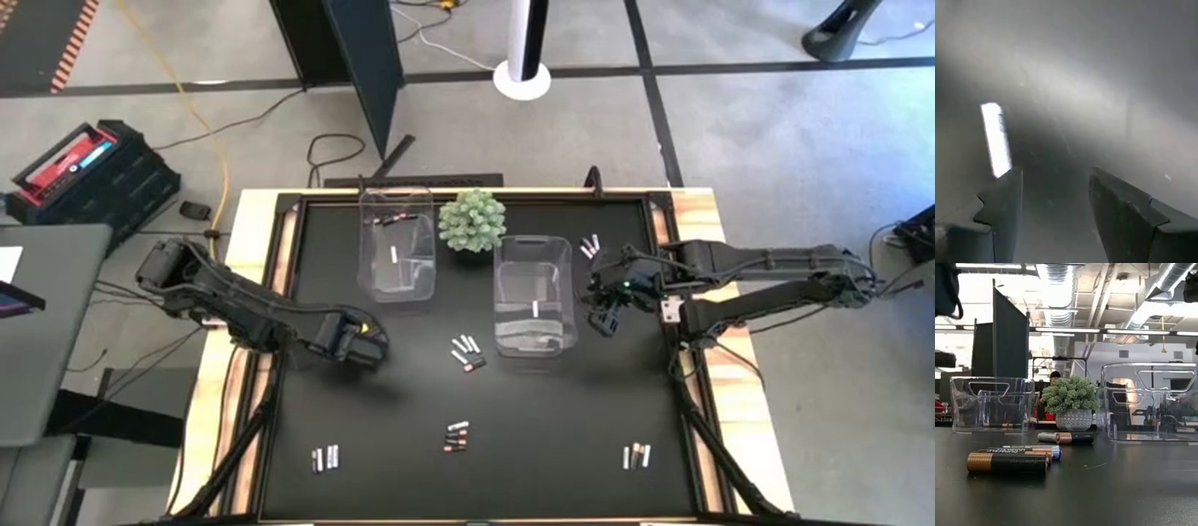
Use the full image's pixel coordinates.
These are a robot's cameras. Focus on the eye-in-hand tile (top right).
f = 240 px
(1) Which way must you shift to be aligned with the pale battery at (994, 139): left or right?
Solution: left
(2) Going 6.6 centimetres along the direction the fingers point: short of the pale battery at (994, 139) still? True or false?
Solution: False.
